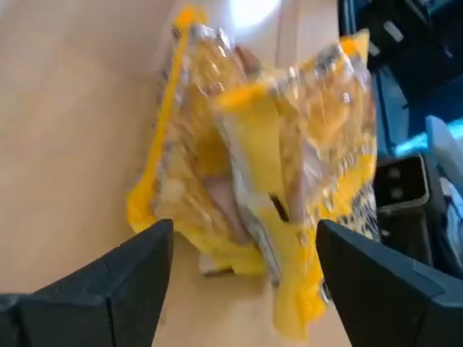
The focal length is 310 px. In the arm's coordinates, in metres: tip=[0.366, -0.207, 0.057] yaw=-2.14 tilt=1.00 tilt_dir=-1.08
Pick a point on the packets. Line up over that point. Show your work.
Packets: at (260, 173)
Where the gripper would land: (160, 261)
Offset right in the image ≈ 0.012 m
Offset up in the image ≈ 0.026 m
Image right, in the arm's axes = (cos(yaw), sin(yaw)) = (cos(-2.14), sin(-2.14)) = (-0.539, -0.842)
Image up, in the arm's axes = (-sin(yaw), cos(yaw)) = (0.842, -0.539)
Move = offset right × image right + offset up × image up = 0.012 × (-0.539, -0.842) + 0.026 × (0.842, -0.539) = (0.015, -0.024) m
Goal = tip + move = (0.366, -0.207) + (0.015, -0.024) = (0.381, -0.231) m
Distance to move = √(0.015² + (-0.024)²) = 0.028 m
Lined up before the move (within 0.02 m)? 0.028 ≥ 0.02, so no
